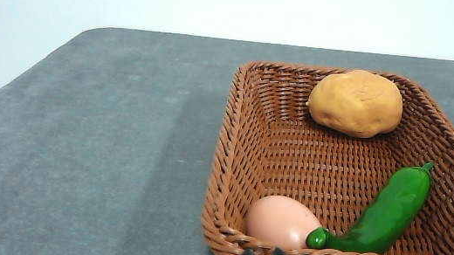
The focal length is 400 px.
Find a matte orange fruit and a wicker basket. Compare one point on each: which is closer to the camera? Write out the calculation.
Matte orange fruit: at (354, 102), depth ≈ 37.9 cm
Wicker basket: at (240, 142), depth ≈ 30.6 cm
Depths: 30.6 < 37.9
Answer: wicker basket
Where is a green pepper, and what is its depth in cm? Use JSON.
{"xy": [383, 212], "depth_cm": 27.9}
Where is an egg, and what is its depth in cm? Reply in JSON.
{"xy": [282, 222], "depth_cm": 24.4}
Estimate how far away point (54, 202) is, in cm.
30.7
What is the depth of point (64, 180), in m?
0.330
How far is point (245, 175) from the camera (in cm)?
30.0
